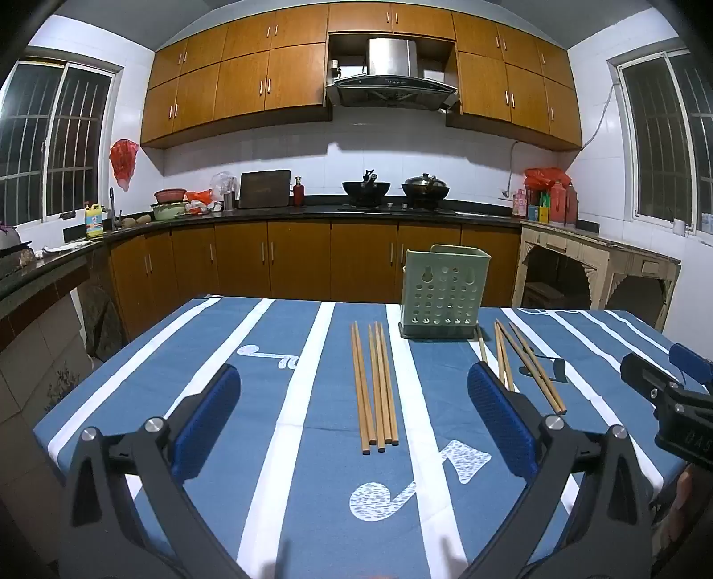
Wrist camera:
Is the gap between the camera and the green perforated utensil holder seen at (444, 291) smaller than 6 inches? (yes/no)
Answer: No.
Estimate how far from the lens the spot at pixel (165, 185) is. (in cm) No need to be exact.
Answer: 200 centimetres.
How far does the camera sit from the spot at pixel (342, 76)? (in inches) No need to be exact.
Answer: 66 inches.
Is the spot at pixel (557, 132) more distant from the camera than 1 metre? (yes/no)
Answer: Yes.
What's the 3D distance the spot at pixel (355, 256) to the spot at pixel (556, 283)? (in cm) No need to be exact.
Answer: 128 centimetres.
